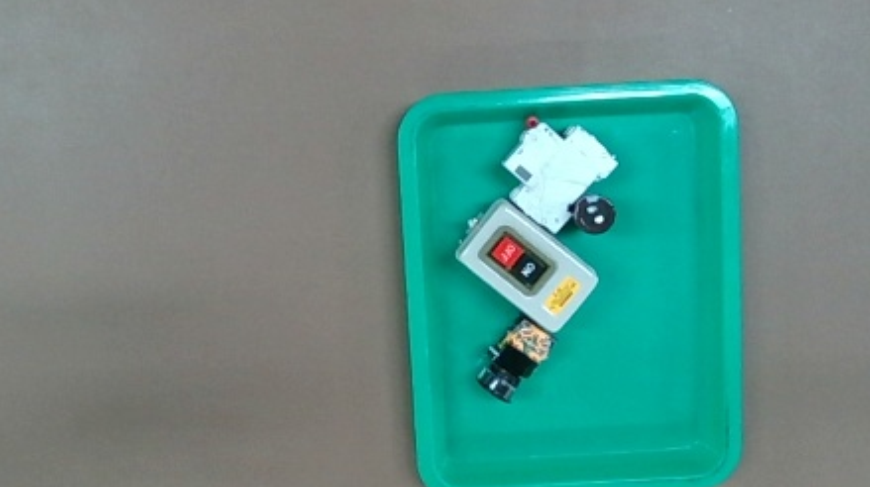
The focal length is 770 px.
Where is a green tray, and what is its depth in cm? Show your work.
Location: (631, 406)
Endpoints: (409, 300), (738, 283)
Size in pixels = sqrt((738 - 409)^2 + (300 - 283)^2) = 329 px
True size ≈ 26.2 cm
Distance from the camera = focal length * true size / size in pixels = 770 * 26.2 / 329 = 61.3 cm
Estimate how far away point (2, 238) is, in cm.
63.8
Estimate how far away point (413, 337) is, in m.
0.611
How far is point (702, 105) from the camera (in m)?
0.600
